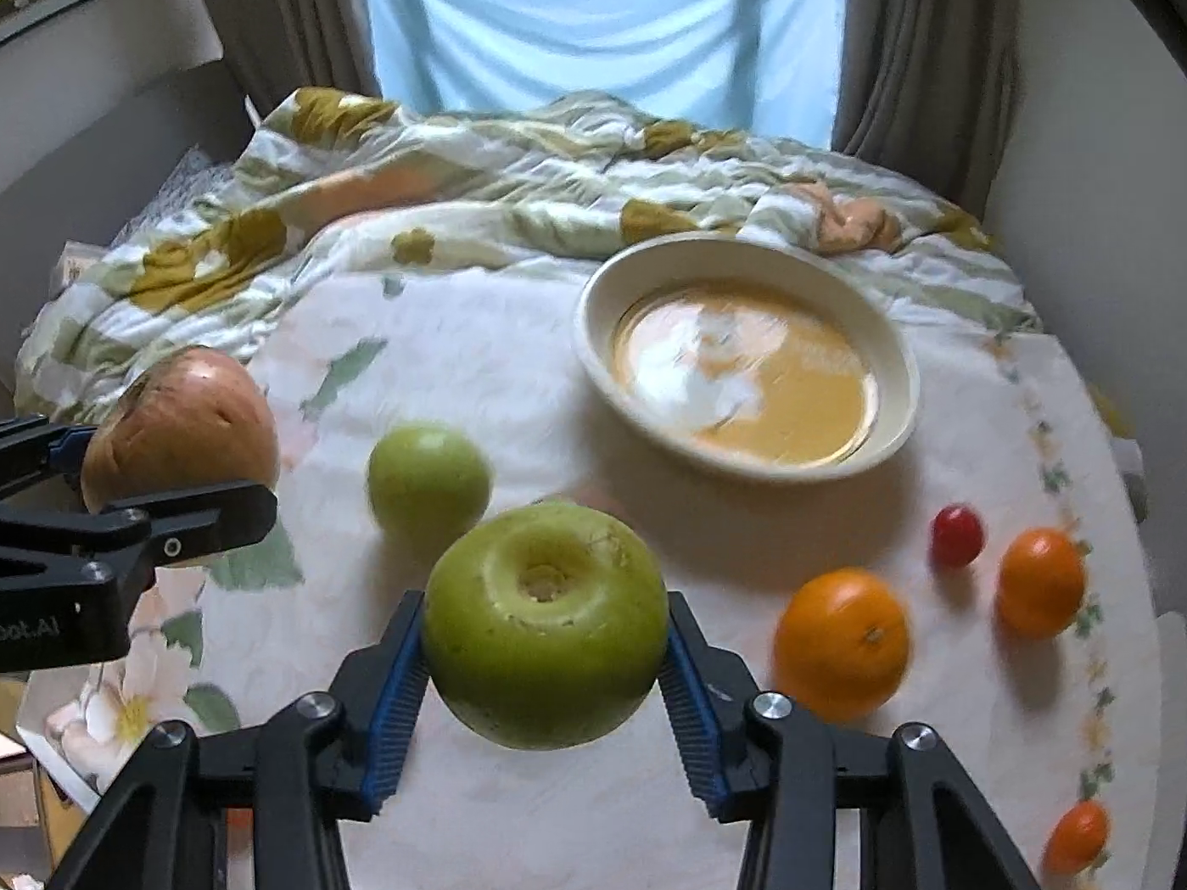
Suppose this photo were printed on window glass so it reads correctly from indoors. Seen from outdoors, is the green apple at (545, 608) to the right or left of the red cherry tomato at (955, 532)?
right
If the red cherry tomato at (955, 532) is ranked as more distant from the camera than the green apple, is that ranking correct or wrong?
correct
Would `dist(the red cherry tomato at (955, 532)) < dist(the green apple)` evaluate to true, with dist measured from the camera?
no
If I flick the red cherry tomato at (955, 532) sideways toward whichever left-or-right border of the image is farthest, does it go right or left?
left
